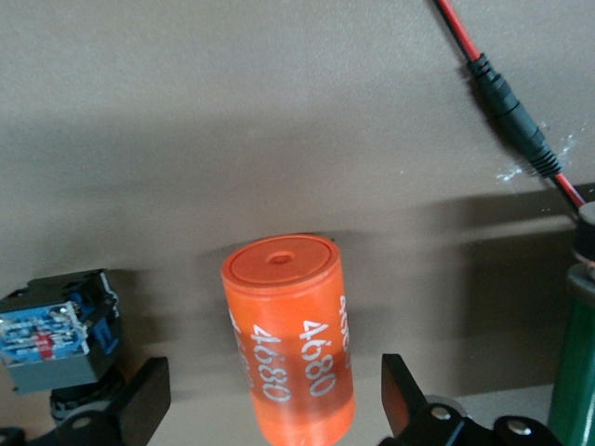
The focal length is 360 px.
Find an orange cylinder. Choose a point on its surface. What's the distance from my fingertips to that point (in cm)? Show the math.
Where the fingertips would meet: pixel (277, 363), depth ≈ 16.4 cm
Orange cylinder: pixel (282, 281), depth ≈ 12.4 cm
Ahead = object depth − fingertip depth = 12.4 − 16.4 = -4.0 cm
Right of the fingertips ≈ 0.4 cm
Down from the fingertips ≈ -4.4 cm
Straight-line distance = √(ahead² + right² + down²) = √((-4.0)² + 0.4² + (-4.4)²) = 6.0 cm
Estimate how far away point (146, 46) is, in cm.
12.9
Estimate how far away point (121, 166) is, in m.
0.144
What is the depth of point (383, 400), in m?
0.145
